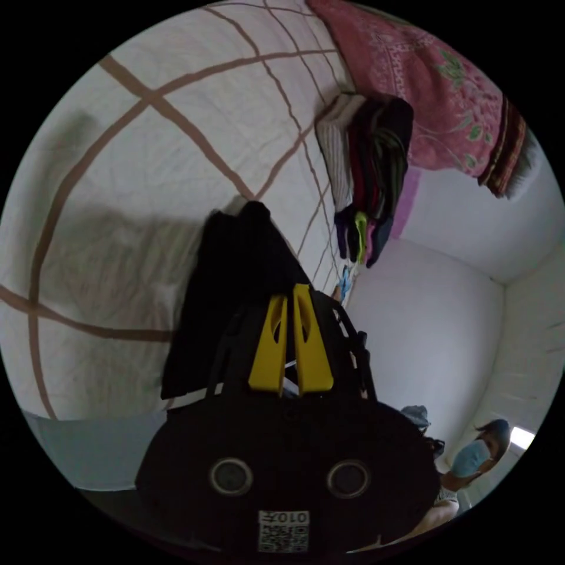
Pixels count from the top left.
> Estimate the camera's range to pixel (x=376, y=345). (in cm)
186.9 cm
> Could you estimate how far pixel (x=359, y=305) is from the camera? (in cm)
211.4 cm
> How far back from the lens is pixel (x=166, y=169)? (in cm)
11.4 cm
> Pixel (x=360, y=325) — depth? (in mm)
2032 mm
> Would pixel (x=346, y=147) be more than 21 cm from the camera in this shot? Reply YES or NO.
YES
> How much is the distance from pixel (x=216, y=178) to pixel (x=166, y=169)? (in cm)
6.8 cm
